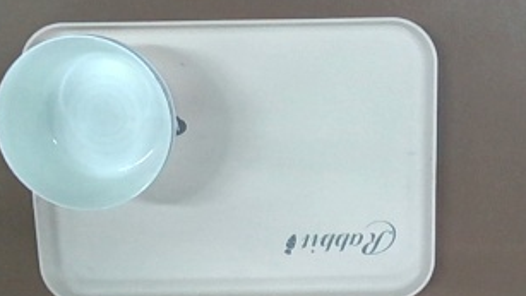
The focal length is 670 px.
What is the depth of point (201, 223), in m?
0.516
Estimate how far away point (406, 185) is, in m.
0.512
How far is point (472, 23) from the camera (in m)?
0.492
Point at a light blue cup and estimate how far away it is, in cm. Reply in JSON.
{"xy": [83, 110], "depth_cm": 47.8}
